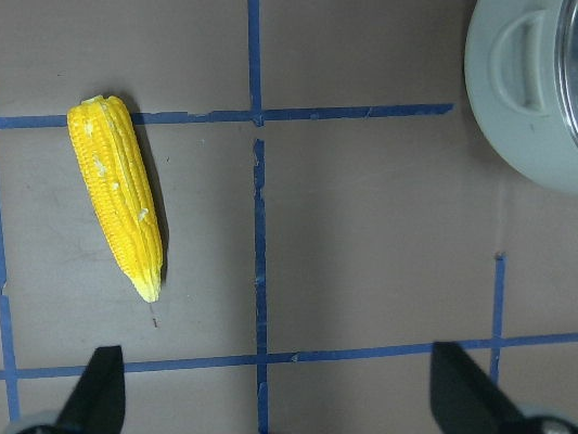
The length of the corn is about 18.9cm.
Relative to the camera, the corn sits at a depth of 40.1cm.
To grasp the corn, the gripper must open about 4.8cm.
